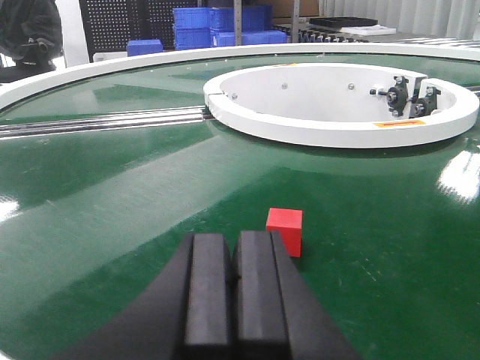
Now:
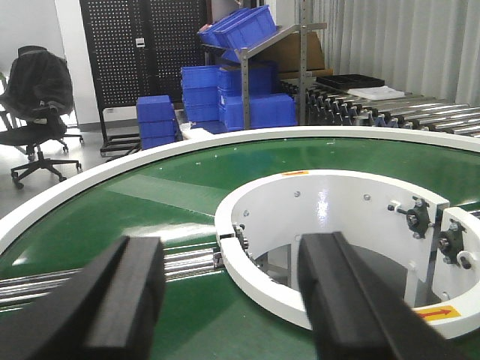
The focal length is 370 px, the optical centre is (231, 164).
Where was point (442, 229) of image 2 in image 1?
[419, 97]
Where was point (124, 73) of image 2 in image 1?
[115, 16]
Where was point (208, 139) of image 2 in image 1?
[199, 51]
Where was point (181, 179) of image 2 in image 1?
[171, 76]
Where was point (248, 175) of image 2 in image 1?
hidden
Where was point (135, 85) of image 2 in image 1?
[126, 29]
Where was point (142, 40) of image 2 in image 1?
out of view
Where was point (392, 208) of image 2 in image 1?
[374, 92]
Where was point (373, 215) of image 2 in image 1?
[356, 103]
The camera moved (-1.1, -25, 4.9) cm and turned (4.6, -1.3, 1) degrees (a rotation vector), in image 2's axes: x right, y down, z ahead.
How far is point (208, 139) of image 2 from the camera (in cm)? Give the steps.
In image 1: (199, 51)
Lens distortion: small
With the camera's turn undone = (199, 51) rotated by (-4.6, 1.3, -1) degrees = (206, 83)
Disparity in y = 83 − 139 = -56 px
Pixels from centre = 83 − 164 = -81 px
Depth = (focal length × move down − pixels from centre × move ahead) ÷ disparity = (370 × (-25) − (-81) × 4.9) ÷ (-56) = (-9250 − (-396.9)) ÷ (-56) = -8853.1 ÷ (-56) = 158.1 cm
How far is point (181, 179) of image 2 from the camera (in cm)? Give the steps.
In image 1: (171, 76)
Lens distortion: small
With the camera's turn undone = (171, 76) rotated by (-4.6, 1.3, -1) degrees = (179, 108)
Disparity in y = 108 − 179 = -71 px
Pixels from centre = 108 − 164 = -56 px
Depth = (focal length × move down − pixels from centre × move ahead) ÷ disparity = (370 × (-25) − (-56) × 4.9) ÷ (-71) = (-9250 − (-274.4)) ÷ (-71) = -8975.6 ÷ (-71) = 126.4 cm
